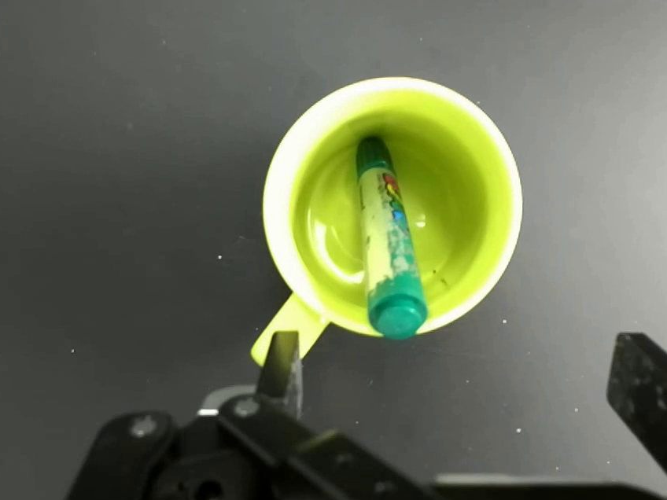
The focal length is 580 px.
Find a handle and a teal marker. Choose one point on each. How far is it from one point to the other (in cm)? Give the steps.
Handle: pixel (292, 315), depth ≈ 20.6 cm
Teal marker: pixel (388, 237), depth ≈ 20.2 cm
Difference across the image ≈ 4.4 cm
Depth difference = 20.6 − 20.2 = 0.4 cm
Total distance = √(difference across the image² + depth difference²) = √(4.4² + 0.4²) = 4.4 cm
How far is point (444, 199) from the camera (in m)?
0.270
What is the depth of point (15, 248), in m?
0.290
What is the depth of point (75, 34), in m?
0.282
